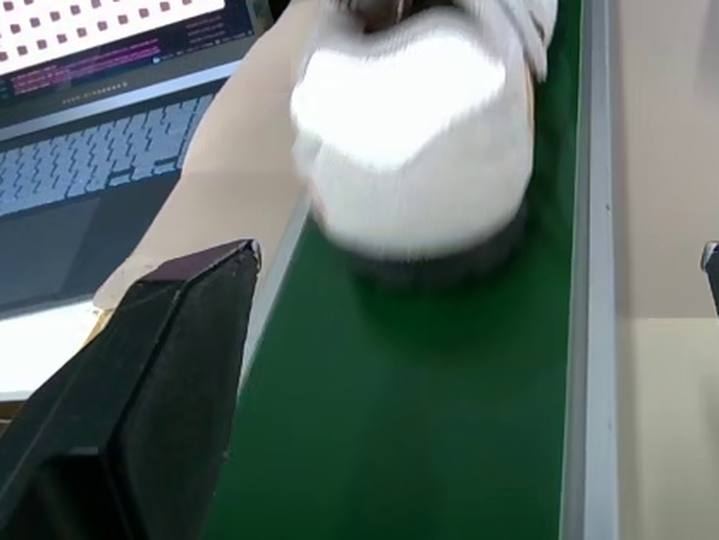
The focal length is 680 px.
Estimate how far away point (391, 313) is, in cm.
16.5
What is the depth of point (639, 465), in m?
0.195
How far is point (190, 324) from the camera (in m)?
0.078
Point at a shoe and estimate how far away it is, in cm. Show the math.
Pixel: (425, 50)
Edge pixels: (295, 87), (532, 93)
Apparent size = sqrt((532 - 295)^2 + (93 - 87)^2) = 237 px
Physical size: about 5.4 cm
Depth = focal length * physical size / apparent size = 680 * 5.4 / 237 = 15.5 cm
